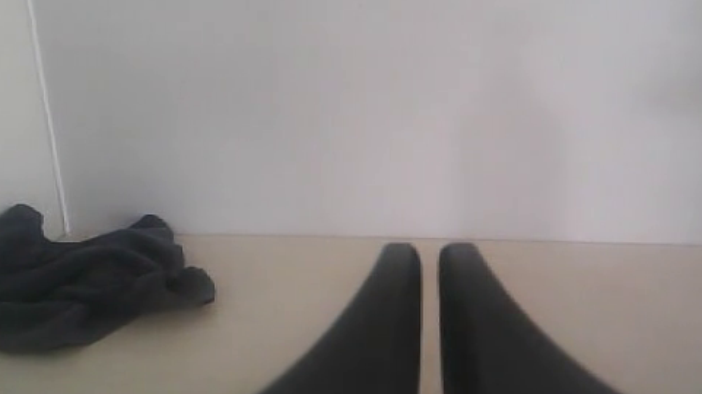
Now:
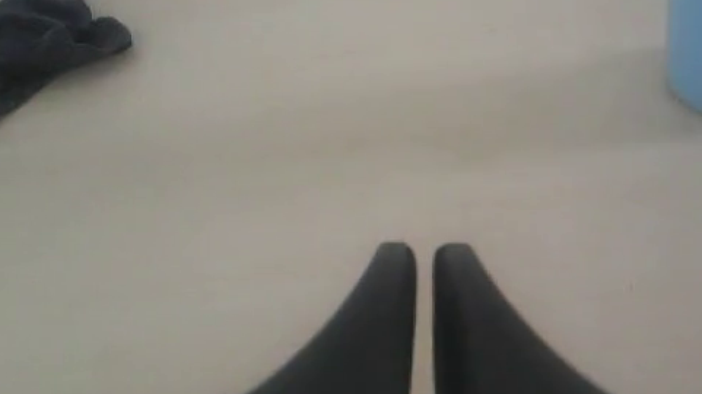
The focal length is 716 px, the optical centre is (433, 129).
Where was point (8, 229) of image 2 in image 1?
out of view
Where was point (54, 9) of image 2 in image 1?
[154, 251]
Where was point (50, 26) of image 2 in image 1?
[148, 269]
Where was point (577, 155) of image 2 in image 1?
out of view
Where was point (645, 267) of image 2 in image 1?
out of view
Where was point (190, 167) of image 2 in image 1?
out of view
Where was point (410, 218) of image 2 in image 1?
out of view
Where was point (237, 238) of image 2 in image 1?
out of view
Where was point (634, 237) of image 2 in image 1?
out of view
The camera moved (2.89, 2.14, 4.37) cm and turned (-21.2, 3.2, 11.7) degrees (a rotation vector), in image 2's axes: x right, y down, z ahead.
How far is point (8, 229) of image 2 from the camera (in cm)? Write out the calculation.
In image 1: out of view, so can't triangulate
Estimated depth ≈ 42.5 cm
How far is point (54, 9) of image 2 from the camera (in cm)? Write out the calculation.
In image 1: (154, 251)
Lens distortion: small
Without the rotation = (154, 251) rotated by (21.2, -3.2, -11.7) degrees = (113, 44)
Parallax in x = 113 - 54 = 59 px
Pixels from centre = 113 - 433 = -320 px
Depth = (focal length × move right - pixels from centre × move ahead) / parallax = (716 × 2.89 - (-320) × 4.37) / 59 = (2069.24 - (-1398.4)) / 59 = 3467.64 / 59 = 58.8 cm
